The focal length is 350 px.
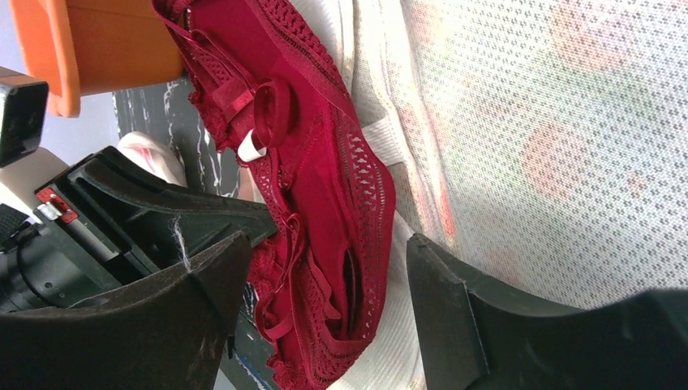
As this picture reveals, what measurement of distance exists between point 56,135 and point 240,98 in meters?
0.521

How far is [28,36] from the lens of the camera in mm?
416

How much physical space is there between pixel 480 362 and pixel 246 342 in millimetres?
377

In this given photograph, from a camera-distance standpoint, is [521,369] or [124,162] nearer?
[521,369]

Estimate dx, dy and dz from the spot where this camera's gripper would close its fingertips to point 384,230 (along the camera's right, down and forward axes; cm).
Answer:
(2.6, -0.3, 1.4)

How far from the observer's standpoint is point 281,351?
231 millimetres

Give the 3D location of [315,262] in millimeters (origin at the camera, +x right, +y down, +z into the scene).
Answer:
(-16, 35, 195)

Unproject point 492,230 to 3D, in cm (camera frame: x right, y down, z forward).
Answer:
(6.6, 1.4, 15.7)

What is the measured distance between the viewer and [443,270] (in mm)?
98

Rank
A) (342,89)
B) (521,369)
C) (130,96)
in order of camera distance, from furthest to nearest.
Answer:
(130,96), (342,89), (521,369)

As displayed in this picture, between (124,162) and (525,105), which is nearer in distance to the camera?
(525,105)

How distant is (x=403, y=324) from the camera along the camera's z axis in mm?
194

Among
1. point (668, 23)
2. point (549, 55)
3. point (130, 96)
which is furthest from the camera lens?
point (130, 96)

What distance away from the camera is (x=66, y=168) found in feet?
0.697

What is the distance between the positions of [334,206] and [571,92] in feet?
0.355

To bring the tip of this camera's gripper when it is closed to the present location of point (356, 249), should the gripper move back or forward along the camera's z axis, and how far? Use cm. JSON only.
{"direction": "forward", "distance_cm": 2.0}

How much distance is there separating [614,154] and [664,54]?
3.2 cm

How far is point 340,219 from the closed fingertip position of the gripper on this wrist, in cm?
2.5

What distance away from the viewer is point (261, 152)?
0.702 ft

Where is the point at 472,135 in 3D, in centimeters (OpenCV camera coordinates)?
(5.7, -2.8, 15.5)

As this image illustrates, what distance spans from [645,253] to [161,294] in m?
0.152

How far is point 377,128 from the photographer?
178 millimetres

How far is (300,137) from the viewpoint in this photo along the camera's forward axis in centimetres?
19.0

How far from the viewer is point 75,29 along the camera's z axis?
0.257 meters

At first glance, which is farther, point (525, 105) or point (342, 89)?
point (342, 89)

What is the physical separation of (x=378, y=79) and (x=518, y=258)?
10.4cm

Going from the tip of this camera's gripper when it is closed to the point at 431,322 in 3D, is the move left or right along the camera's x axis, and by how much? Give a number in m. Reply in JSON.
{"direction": "right", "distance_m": 0.035}
